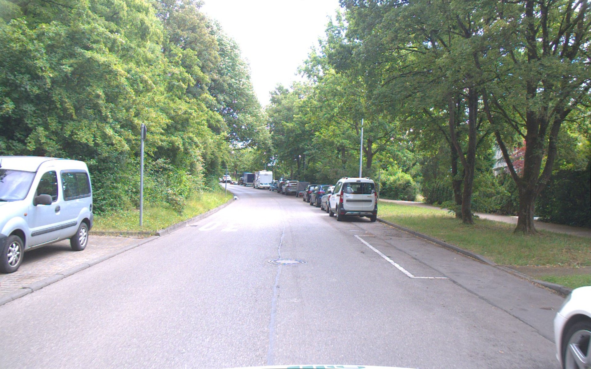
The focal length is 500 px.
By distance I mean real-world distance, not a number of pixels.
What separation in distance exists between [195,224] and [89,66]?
6.45m

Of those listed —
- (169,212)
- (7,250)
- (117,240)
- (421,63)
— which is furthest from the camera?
(169,212)

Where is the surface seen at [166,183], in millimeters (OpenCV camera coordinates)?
(-5521, 63, 20581)

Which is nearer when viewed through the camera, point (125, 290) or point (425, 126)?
point (125, 290)

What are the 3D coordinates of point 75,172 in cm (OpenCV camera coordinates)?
(-445, -17, 983)

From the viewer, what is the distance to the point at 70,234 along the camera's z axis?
31.7ft

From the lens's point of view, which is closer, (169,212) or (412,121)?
(169,212)

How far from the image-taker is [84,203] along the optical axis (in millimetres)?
10201

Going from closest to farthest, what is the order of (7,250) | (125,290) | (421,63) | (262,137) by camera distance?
(125,290)
(7,250)
(421,63)
(262,137)

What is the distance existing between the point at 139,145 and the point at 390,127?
787 inches

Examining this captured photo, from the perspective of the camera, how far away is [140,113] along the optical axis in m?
16.6

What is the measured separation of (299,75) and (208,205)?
13.8m

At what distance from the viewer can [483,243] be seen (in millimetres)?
11875

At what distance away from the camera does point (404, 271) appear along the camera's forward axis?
8.83 m

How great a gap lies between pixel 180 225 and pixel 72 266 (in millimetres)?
7745

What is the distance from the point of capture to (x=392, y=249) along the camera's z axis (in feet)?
39.1

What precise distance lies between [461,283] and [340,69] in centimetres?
963

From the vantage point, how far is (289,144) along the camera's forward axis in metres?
64.8

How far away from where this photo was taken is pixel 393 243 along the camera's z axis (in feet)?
43.6

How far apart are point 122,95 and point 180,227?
4.58 m

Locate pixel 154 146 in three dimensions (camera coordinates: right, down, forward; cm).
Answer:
(-520, -120, 1778)

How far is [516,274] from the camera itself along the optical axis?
28.9 feet
